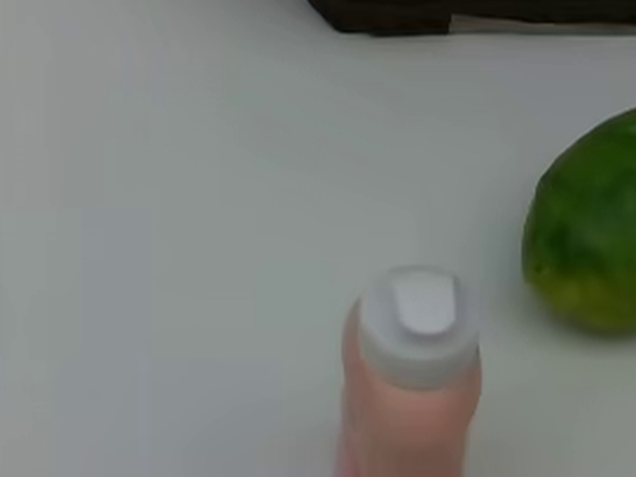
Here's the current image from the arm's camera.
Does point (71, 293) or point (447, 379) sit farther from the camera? point (71, 293)
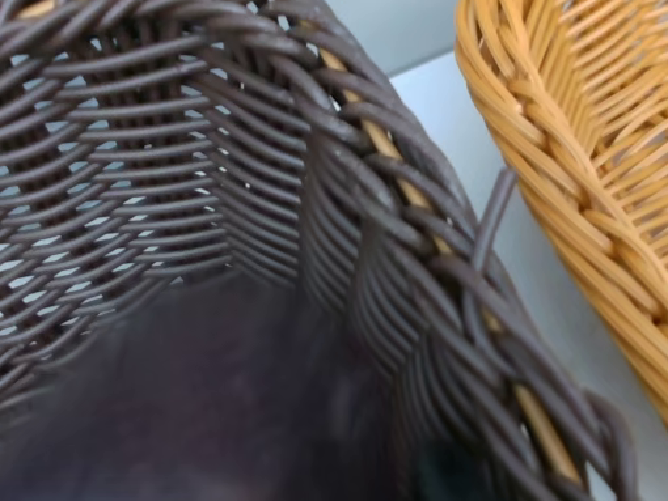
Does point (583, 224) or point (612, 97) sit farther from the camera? point (612, 97)
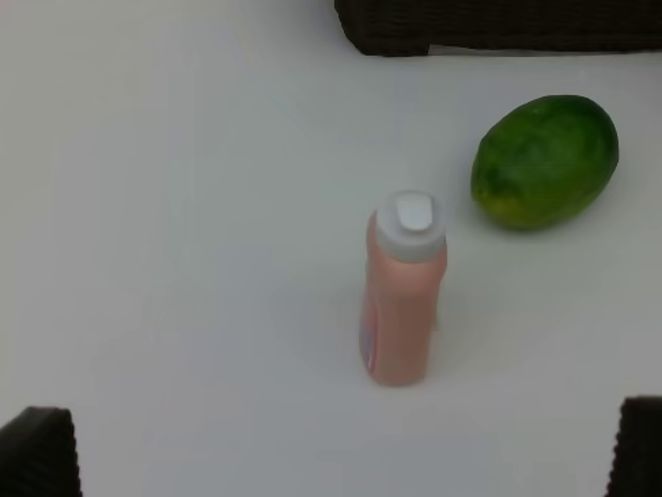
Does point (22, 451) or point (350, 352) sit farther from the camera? point (350, 352)
